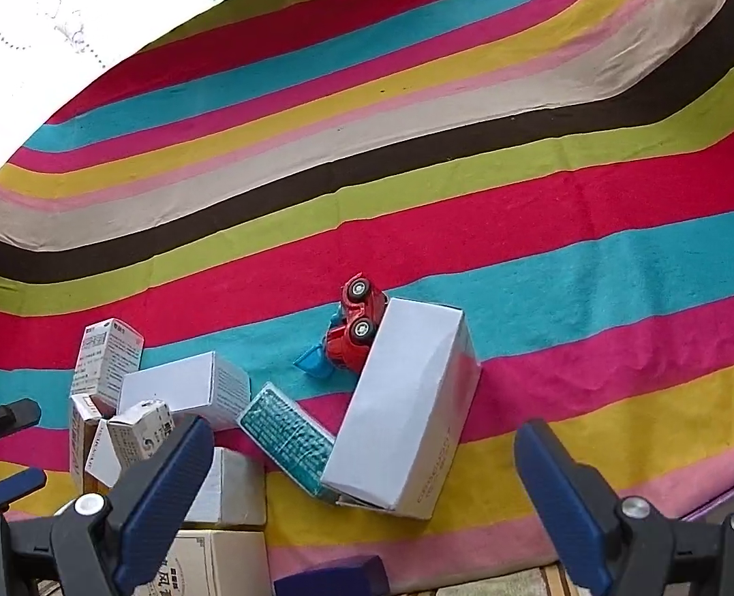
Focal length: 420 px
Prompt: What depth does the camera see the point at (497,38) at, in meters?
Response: 0.378

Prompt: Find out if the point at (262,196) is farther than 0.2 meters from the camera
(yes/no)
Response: yes

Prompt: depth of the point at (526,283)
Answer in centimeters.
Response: 23.9

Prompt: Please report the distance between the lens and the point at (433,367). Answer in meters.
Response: 0.161

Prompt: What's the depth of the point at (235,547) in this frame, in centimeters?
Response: 17.3

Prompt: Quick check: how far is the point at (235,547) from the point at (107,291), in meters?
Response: 0.313

